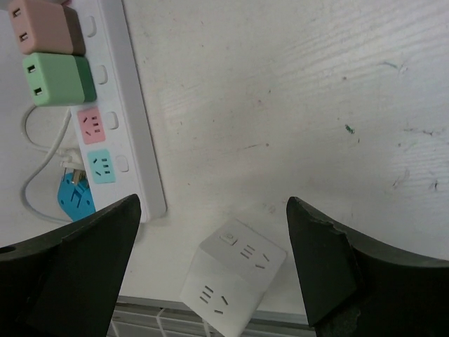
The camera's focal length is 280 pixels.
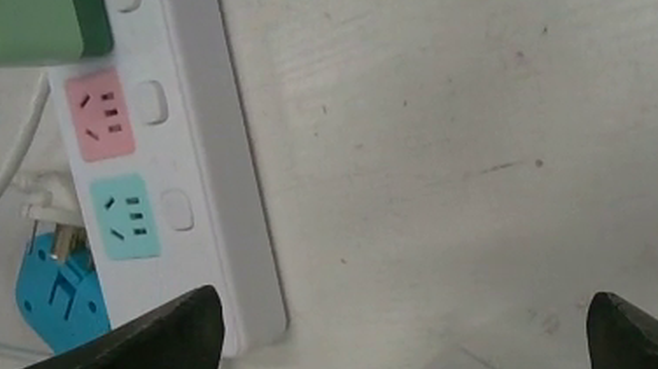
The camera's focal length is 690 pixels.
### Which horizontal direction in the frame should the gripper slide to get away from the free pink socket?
Right

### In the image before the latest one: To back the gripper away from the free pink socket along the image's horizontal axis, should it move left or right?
Right

